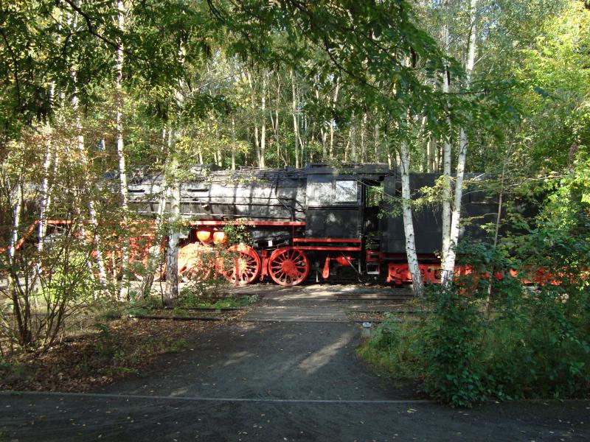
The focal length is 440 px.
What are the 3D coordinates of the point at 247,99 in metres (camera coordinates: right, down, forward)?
(-1.07, -2.75, 9.91)

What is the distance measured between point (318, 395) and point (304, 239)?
8.06 meters

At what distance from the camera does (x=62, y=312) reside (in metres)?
6.19

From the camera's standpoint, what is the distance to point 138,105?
8273mm

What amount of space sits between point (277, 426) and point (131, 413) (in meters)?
1.50

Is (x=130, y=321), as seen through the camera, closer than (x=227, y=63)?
Yes

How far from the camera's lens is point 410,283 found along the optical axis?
1303cm

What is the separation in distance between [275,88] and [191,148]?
63.2ft

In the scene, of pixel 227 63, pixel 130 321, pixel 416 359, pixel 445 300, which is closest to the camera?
pixel 445 300

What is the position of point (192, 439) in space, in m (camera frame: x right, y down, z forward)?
(-0.89, 1.91, 3.83)

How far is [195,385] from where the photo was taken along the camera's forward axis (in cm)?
533

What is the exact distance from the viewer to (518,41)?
495 inches

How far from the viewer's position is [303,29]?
14.9 feet

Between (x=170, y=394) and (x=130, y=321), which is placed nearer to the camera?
(x=170, y=394)

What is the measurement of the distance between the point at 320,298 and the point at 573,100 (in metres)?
7.01

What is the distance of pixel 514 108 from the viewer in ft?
13.1

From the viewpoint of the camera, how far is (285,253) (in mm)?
13703

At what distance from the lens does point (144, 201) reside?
848 cm

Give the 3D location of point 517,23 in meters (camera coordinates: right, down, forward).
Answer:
(6.19, -5.49, 12.23)

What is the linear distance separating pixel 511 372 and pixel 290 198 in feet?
31.4

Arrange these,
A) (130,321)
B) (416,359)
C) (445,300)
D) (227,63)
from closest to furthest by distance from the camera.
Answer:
(445,300) < (416,359) < (130,321) < (227,63)

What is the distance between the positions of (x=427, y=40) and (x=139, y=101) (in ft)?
21.8

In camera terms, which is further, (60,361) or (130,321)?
(130,321)
